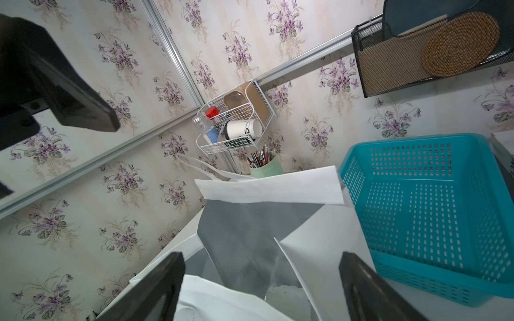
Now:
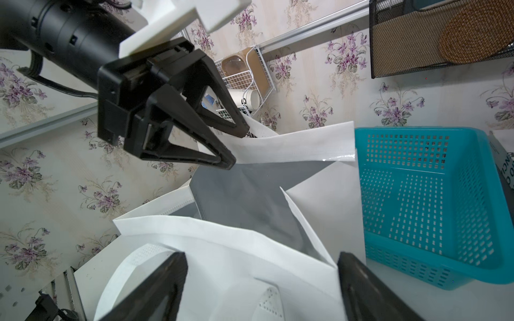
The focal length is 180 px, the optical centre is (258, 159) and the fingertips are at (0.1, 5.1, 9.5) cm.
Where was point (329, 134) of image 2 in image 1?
[314, 178]
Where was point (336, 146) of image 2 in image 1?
[323, 190]
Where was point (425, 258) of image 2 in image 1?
[442, 275]
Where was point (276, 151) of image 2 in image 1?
[270, 192]
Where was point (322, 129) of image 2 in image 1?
[308, 172]
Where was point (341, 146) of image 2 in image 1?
[328, 189]
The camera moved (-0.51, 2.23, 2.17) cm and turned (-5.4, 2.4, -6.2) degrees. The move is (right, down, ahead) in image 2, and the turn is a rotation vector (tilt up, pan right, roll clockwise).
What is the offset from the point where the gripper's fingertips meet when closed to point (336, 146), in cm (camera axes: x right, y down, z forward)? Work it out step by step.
Match in image 1: (323, 190)
Lens distortion: small, but non-square pixels can throw off triangulation
Depth ≈ 15.5 cm
Right of the camera = (x − centre x) × depth ÷ focal length = (336 − 258) × 15.5 ÷ 180 = 6.7 cm
Down from the camera = (y − centre y) × depth ÷ focal length = (146 − 159) × 15.5 ÷ 180 = -1.1 cm
From the fingertips = (right, down, depth) − fingertips = (6.7, -1.1, 15.5) − (0.1, 5.1, 9.5) = (6.6, -6.2, 6.0) cm
Between the fingers? no
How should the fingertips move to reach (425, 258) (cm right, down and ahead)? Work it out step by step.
Match in image 1: (442, 275)
Lens distortion: small, but non-square pixels can throw off triangulation
Depth ≈ 22.6 cm
Right of the camera ≈ 20.9 cm
Down from the camera ≈ 11.6 cm
From the fingertips = (right, down, depth) − fingertips = (20.9, 11.6, 22.6) − (0.1, 5.1, 9.5) = (20.8, 6.5, 13.1) cm
Between the fingers? no
